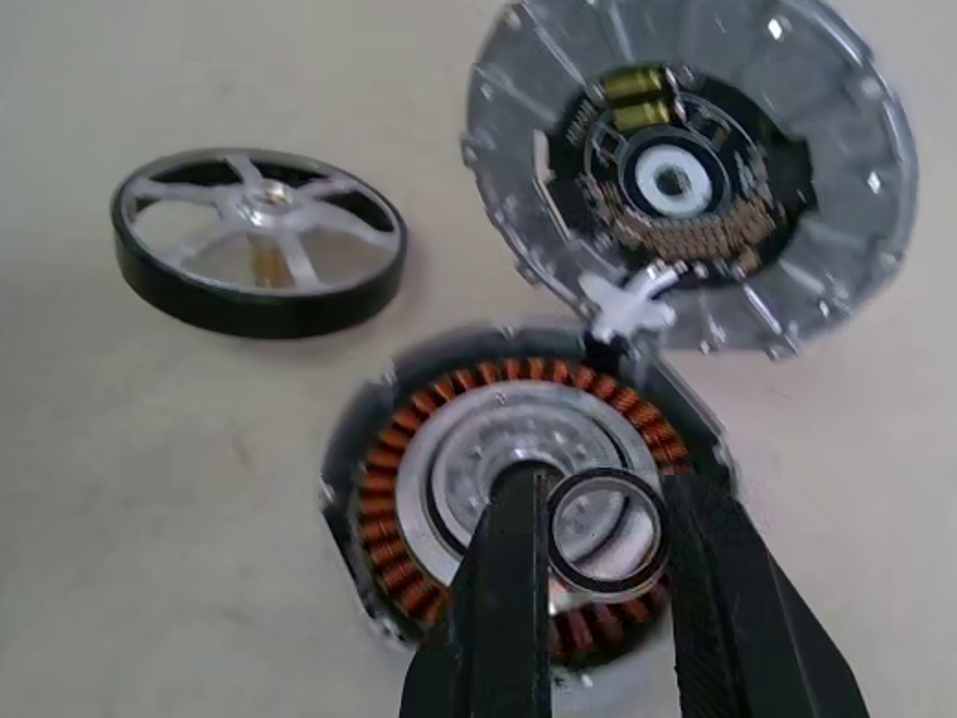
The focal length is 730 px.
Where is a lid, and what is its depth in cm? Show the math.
Position in the image: (691, 157)
Edges: (464, 139), (914, 164)
Size in the image = sqrt((914 - 464)**2 + (164 - 139)**2) = 451 px
Actual size ~ 9.0 cm
Depth = focal length * actual size / size in the image = 730 * 9.0 / 451 = 14.6 cm
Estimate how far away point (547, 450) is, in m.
0.166
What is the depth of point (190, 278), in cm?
18.2
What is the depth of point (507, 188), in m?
0.165
